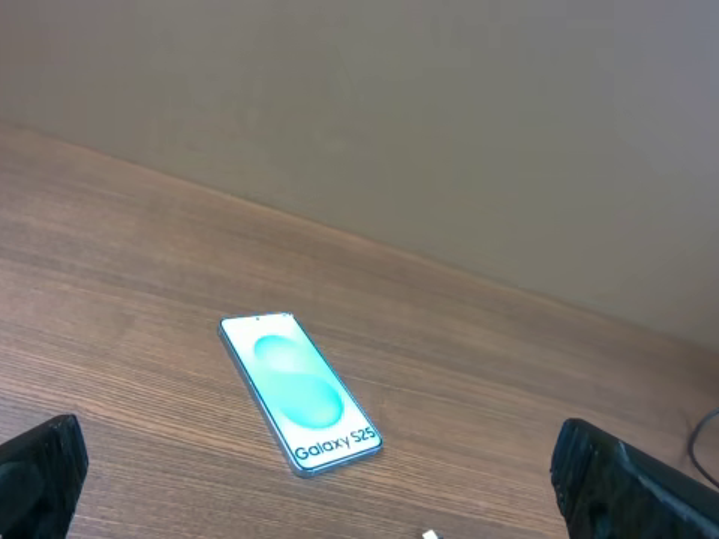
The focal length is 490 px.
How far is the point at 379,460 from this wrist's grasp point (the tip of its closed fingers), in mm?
250

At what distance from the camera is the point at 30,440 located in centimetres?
7.5

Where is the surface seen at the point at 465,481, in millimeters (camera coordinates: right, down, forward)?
(72, 147, 340)

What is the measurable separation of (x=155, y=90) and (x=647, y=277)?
2.242ft

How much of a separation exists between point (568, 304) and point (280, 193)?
0.43 m

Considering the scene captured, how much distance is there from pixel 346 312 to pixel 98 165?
0.34 metres

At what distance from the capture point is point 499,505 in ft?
1.09

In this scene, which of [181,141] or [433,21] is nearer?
[433,21]

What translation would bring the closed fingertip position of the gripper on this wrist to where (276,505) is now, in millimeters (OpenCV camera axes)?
(-39, 99, 174)

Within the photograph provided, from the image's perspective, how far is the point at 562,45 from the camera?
1.768 ft

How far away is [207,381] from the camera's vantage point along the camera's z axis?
32.8 cm

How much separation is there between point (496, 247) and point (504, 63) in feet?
0.75

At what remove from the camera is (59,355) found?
29.7 cm

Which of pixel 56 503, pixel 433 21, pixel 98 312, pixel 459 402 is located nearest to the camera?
pixel 56 503

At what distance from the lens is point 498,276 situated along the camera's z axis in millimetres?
682

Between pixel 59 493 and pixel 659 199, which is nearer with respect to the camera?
pixel 59 493

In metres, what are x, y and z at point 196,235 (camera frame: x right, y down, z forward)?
(-0.167, -0.034, 0.488)

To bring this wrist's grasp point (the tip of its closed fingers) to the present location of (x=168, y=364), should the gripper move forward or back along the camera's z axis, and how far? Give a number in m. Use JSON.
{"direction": "forward", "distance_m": 0.231}

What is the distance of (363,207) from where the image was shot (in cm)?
62.3

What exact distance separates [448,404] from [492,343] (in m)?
0.14

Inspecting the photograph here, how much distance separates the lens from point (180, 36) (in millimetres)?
516

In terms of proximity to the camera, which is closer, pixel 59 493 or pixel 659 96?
pixel 59 493

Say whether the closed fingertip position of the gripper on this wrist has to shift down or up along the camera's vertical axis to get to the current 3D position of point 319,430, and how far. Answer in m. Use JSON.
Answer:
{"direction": "down", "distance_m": 0.074}

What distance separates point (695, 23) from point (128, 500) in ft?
2.21

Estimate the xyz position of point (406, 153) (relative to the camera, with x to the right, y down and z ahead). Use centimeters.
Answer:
(5.6, -14.0, 59.1)

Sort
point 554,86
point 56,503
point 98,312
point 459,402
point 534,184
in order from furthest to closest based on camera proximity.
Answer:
1. point 534,184
2. point 554,86
3. point 459,402
4. point 98,312
5. point 56,503

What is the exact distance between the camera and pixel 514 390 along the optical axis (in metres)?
0.46
